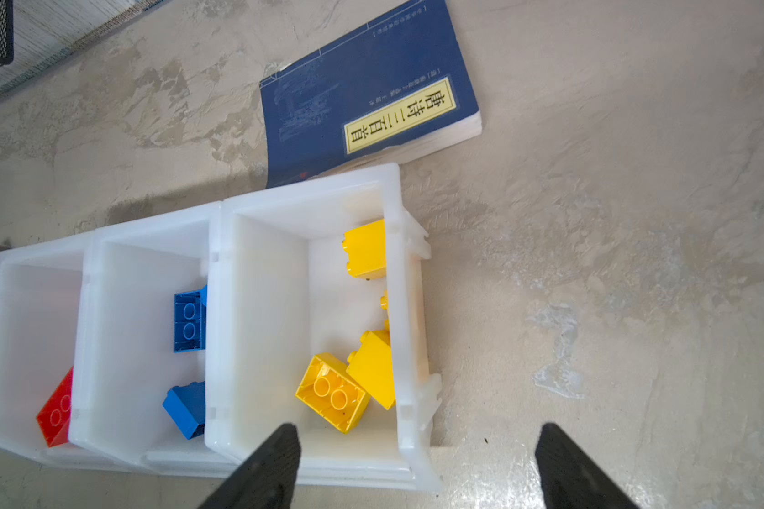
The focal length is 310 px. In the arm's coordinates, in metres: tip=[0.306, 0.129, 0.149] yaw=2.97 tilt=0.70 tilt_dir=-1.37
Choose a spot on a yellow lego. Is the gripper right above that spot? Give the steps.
Yellow lego: at (370, 368)
Where the gripper would land: (470, 378)
Gap right in the image ≈ -0.062 m
Gap up in the image ≈ 0.008 m
Image right, in the arm's axes = (cos(yaw), sin(yaw)) = (cos(2.97), sin(2.97)) = (-0.985, 0.171)
Image up, in the arm's axes = (-sin(yaw), cos(yaw)) = (-0.171, -0.985)
Move = gap right × image right + gap up × image up = -0.062 × (-0.985, 0.171) + 0.008 × (-0.171, -0.985) = (0.060, -0.018) m
Target = tip + move = (0.306, 0.129) + (0.060, -0.018) = (0.366, 0.111) m
Length of the move = √(0.060² + (-0.018)²) = 0.063 m
Lined up (within 0.02 m)? 0.063 ≥ 0.02, so no
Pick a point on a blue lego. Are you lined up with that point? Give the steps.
Blue lego: at (184, 402)
Where the gripper would land: (470, 378)
Gap right in the image ≈ -0.226 m
Gap up in the image ≈ -0.020 m
Image right, in the arm's axes = (cos(yaw), sin(yaw)) = (cos(2.97), sin(2.97)) = (-0.985, 0.171)
Image up, in the arm's axes = (-sin(yaw), cos(yaw)) = (-0.171, -0.985)
Move = gap right × image right + gap up × image up = -0.226 × (-0.985, 0.171) + (-0.020) × (-0.171, -0.985) = (0.226, -0.019) m
Target = tip + move = (0.306, 0.129) + (0.226, -0.019) = (0.532, 0.110) m
Length of the move = √(0.226² + (-0.019)²) = 0.227 m
Lined up (within 0.02 m)? 0.227 ≥ 0.02, so no
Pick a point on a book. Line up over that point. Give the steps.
Book: at (376, 99)
Where the gripper would land: (470, 378)
Gap right in the image ≈ -0.066 m
Gap up in the image ≈ 0.208 m
Image right, in the arm's axes = (cos(yaw), sin(yaw)) = (cos(2.97), sin(2.97)) = (-0.985, 0.171)
Image up, in the arm's axes = (-sin(yaw), cos(yaw)) = (-0.171, -0.985)
Move = gap right × image right + gap up × image up = -0.066 × (-0.985, 0.171) + 0.208 × (-0.171, -0.985) = (0.029, -0.216) m
Target = tip + move = (0.306, 0.129) + (0.029, -0.216) = (0.335, -0.087) m
Length of the move = √(0.029² + (-0.216)²) = 0.218 m
Lined up to begin with (within 0.02 m)? 0.218 ≥ 0.02, so no
